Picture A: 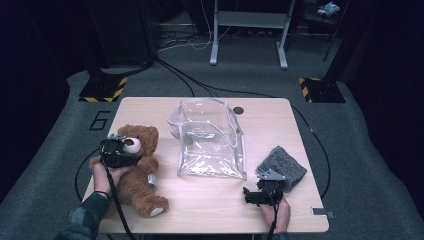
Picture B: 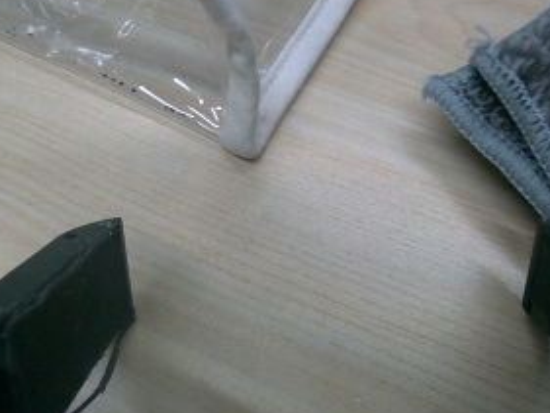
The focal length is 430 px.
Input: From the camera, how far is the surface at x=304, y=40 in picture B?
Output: 13.3 cm
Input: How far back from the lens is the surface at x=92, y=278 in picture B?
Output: 7.2 cm
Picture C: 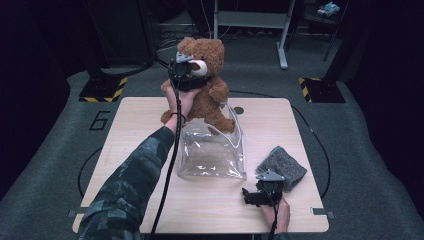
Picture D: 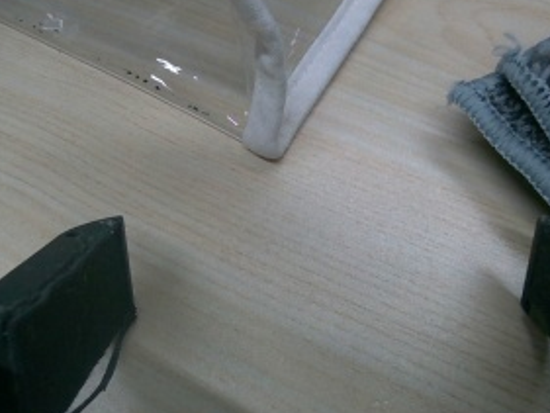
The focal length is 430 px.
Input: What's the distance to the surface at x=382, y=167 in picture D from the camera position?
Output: 11.4 cm
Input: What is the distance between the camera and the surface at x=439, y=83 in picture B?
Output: 10.4 cm
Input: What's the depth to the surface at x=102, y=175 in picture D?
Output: 11.7 cm
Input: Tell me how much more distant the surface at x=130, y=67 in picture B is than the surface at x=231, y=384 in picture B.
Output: 4.3 cm
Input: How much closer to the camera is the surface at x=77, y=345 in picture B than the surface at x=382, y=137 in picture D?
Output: 5.0 cm
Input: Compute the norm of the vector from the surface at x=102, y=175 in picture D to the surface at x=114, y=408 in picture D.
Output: 5.9 cm
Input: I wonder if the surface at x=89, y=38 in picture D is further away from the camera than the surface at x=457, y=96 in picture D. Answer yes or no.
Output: yes
